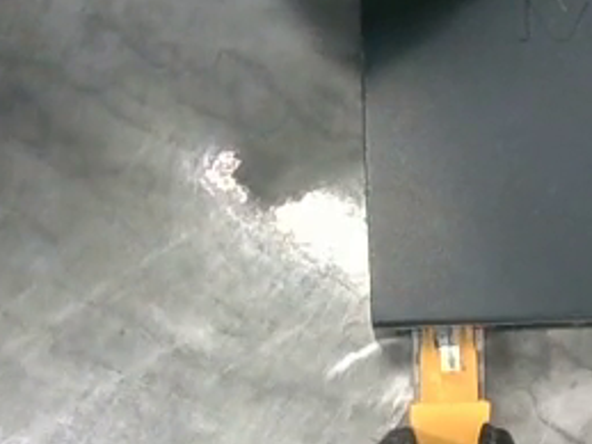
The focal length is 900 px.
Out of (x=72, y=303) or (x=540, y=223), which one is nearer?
(x=540, y=223)

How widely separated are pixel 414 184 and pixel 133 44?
0.203 ft

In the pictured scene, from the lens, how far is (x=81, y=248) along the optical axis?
16.9cm

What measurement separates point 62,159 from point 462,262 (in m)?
0.075

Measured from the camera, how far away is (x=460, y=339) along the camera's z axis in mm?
145

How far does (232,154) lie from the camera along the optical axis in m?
0.169

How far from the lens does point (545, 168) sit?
0.462 feet

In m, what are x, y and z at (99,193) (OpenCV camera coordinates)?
(-0.034, -0.004, 0.170)

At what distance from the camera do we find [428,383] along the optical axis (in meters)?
0.144

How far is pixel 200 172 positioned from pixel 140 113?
0.050 feet

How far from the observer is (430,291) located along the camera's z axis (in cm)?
14.1

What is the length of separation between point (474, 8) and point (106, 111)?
69 millimetres

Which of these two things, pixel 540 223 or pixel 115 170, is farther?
pixel 115 170

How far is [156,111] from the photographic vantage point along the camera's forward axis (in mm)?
172

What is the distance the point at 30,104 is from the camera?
17.5 cm

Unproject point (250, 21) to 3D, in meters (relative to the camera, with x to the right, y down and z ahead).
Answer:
(-0.007, -0.036, 0.174)

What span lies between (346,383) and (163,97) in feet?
0.200

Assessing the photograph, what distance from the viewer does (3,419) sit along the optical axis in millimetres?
164

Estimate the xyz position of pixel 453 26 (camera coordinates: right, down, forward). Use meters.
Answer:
(0.025, -0.031, 0.146)

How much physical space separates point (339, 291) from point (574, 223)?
45mm
